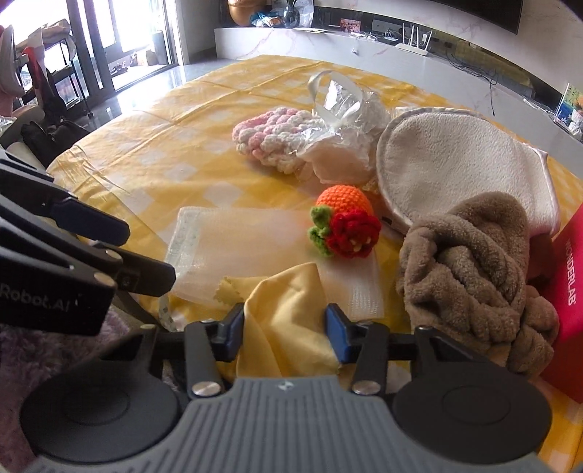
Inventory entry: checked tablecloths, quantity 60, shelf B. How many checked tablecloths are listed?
The entry lists 60 checked tablecloths.
How far from the camera would you say the red flower at (344, 220) is, in cm?
16.6
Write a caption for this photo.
A black robotic gripper reaches over a checked tablecloth scattered with soft, colourful items.
Which has more distance from the camera: the brown fluffy towel at (470, 268) or the point at (95, 112)?
point at (95, 112)
Camera-to-yellow cloth at (288, 316) range, in cm?
14.9
camera to the point at (74, 333) distance pls
[cm]
6.5
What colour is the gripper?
The gripper is black.
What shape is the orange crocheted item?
Round
